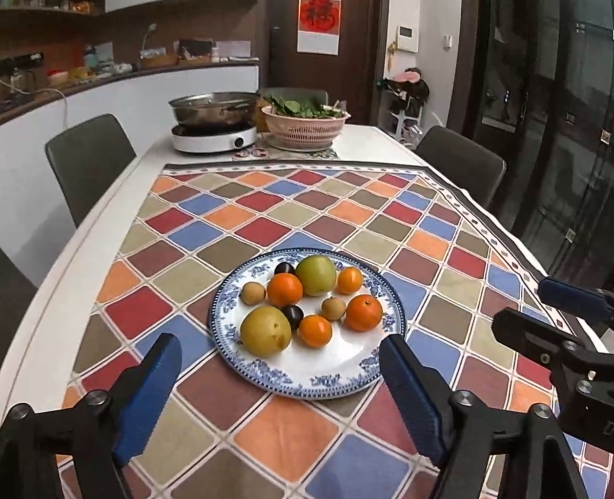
From the camera's point of view, is the green-yellow apple at x=316, y=274 more than 50 centimetres away? Write 1 for yes and 0 for no.

0

What is the depth value of the metal pan at x=213, y=108 (cm)? Digits only.

67

camera to the blue-rimmed plate at x=333, y=378 longer than camera to the surface at x=152, y=244? Write 1 for yes and 0 for no.

0

Which sits further from the lens, the induction hob at x=214, y=137 or the long white tabletop at x=113, y=200?

induction hob

What's the range from the camera to the yellow pear-like fruit at x=265, y=330 (cm)? Digits only.

26

In terms of distance from the camera, by what margin does the surface at x=221, y=82 exceed the surface at x=86, y=179 (cm)? Digits only.

98

how about the surface at x=487, y=346, is it farther than 20 centimetres from the camera
Write 1 for yes and 0 for no.

1

the surface at x=318, y=386 further from lens than the surface at x=272, y=39
Write 1 for yes and 0 for no.

0

